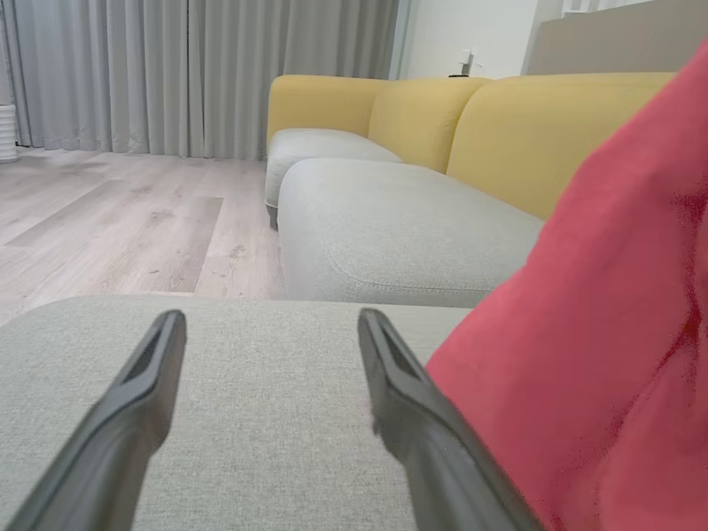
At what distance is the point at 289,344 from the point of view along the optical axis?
37.0cm

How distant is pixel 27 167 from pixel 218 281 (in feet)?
7.010

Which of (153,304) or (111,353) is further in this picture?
(153,304)

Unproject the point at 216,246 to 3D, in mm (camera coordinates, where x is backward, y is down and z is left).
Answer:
(-1626, -75, 531)

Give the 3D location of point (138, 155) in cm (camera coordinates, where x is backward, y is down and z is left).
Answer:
(-328.1, -89.8, 172.0)

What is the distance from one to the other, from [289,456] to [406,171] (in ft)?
4.268

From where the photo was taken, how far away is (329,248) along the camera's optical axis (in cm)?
77.0

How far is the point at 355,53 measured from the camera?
3.553 meters

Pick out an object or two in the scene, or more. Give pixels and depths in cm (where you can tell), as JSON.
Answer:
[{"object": "garment", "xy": [634, 353]}, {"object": "yellow sofa", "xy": [501, 122], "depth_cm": 141.4}]

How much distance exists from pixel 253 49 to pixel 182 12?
1.910 ft

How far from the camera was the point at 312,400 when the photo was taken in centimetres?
30.2

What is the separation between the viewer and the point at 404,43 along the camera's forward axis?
3.312 m

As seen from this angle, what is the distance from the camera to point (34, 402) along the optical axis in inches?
10.27

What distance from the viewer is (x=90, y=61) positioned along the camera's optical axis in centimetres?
307.9

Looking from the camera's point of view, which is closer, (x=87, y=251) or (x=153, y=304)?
(x=153, y=304)

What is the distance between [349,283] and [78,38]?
358.0cm

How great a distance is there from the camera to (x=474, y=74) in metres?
2.267

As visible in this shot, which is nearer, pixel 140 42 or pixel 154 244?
pixel 154 244
